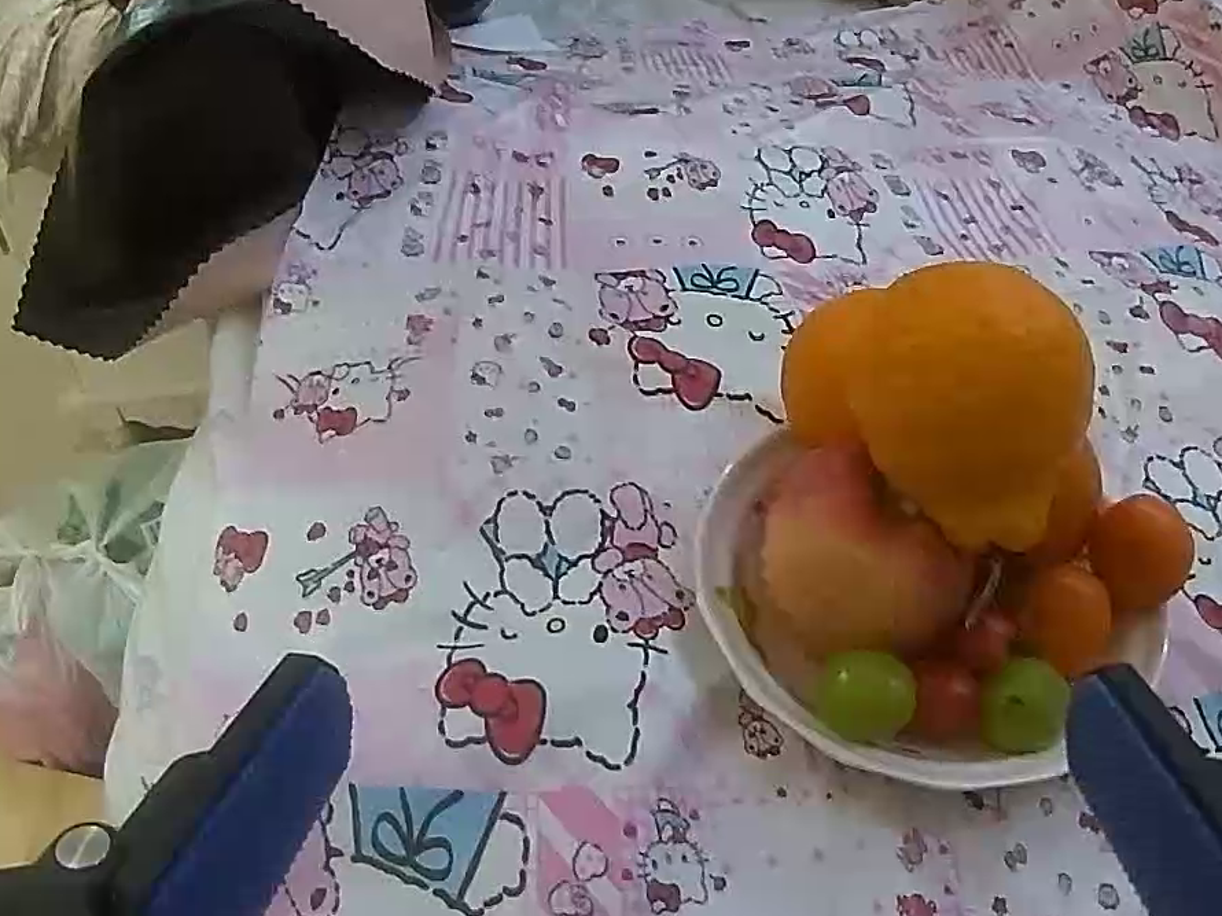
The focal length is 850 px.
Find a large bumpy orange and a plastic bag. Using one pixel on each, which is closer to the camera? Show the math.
Large bumpy orange: pixel (975, 387), depth ≈ 24.6 cm
Plastic bag: pixel (41, 614), depth ≈ 54.1 cm
Depths: 24.6 < 54.1
Answer: large bumpy orange
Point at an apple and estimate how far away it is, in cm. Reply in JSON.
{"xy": [838, 552], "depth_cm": 27.8}
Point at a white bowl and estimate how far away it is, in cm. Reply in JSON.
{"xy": [975, 764], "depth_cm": 26.4}
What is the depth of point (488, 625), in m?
0.316
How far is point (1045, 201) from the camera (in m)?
0.575
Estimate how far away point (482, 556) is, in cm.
34.0
